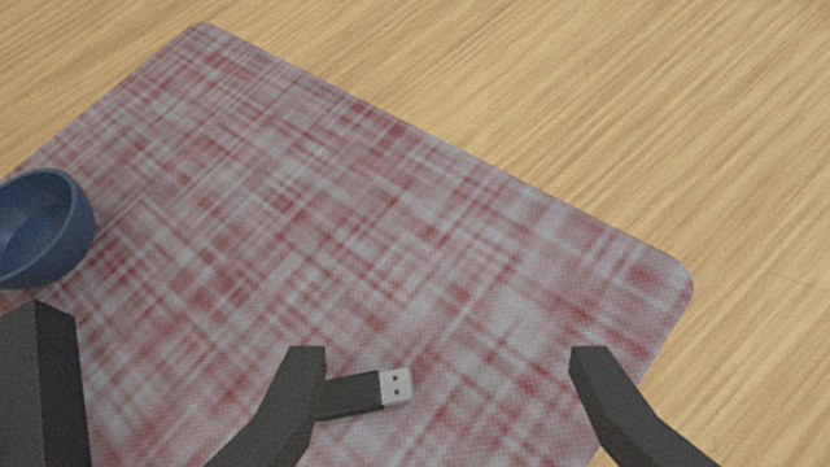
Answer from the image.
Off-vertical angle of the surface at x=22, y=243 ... 90 degrees
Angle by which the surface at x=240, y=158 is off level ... 0 degrees
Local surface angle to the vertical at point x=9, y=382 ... 90 degrees
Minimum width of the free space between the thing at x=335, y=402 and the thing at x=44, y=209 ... 5.7 inches
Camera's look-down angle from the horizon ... 58 degrees
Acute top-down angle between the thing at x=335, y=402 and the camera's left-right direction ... 8 degrees
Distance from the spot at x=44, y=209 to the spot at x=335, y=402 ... 8.4 inches
